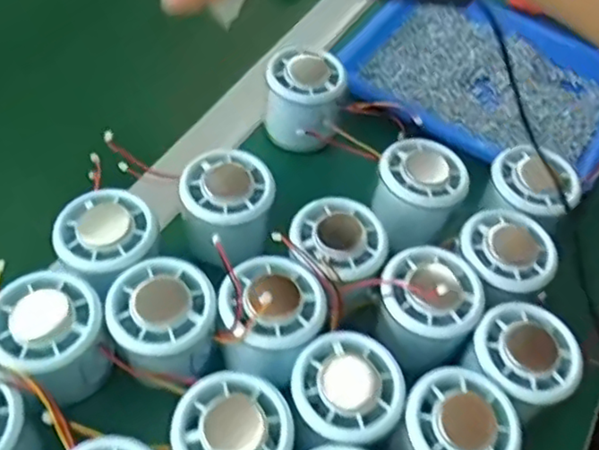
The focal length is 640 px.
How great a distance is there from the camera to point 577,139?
0.52m

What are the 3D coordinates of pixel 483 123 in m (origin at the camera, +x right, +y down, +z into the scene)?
(0.149, -0.082, 0.519)

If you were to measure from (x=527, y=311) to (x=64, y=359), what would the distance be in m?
0.25

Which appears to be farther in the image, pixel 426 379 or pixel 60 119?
pixel 60 119

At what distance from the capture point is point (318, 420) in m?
0.31

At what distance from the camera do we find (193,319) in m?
0.34

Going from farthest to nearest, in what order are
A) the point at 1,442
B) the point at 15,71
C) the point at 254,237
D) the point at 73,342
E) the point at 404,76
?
the point at 15,71 > the point at 404,76 > the point at 254,237 > the point at 73,342 > the point at 1,442

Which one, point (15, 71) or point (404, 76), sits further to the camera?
point (15, 71)

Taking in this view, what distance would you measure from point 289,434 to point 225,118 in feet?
0.87

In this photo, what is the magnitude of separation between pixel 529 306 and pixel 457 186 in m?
0.09

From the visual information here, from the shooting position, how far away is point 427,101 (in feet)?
1.73

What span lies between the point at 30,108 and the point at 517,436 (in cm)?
93.0

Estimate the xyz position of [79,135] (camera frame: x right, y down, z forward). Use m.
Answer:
(-0.363, -0.147, 1.058)

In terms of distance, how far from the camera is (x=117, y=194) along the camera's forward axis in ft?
1.25

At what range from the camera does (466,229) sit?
38.8 cm

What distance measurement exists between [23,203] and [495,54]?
81.9 cm

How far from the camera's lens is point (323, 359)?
333 mm

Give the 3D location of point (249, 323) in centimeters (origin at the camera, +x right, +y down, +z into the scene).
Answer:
(-2.6, 5.1, 33.4)

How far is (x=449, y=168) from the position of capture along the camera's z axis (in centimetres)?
41.8

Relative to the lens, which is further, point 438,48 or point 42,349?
point 438,48

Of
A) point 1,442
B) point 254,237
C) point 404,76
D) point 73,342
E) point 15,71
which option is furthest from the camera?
point 15,71

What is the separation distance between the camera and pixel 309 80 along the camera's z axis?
45.3cm

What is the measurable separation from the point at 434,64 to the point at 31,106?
28.20 inches
